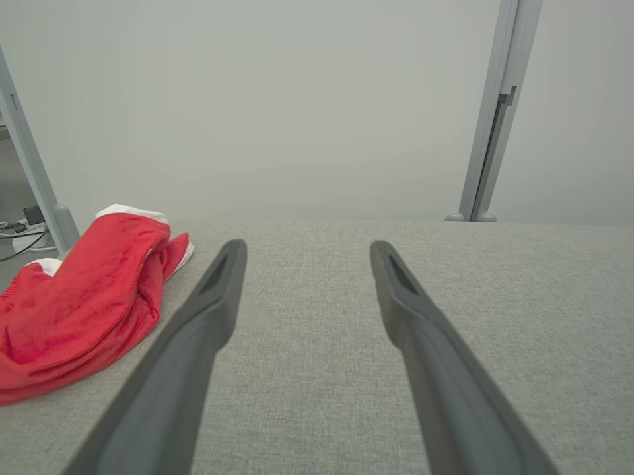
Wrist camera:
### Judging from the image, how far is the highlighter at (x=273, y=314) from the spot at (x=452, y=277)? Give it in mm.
No highlighter in this image

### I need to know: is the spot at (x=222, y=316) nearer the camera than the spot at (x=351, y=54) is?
Yes

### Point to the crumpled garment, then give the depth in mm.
(x=85, y=308), 236 mm

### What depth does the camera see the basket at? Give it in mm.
No basket visible

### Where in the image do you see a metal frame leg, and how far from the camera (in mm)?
(x=20, y=139), 744 mm

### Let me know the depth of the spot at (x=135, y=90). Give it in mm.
Roughly 653 mm

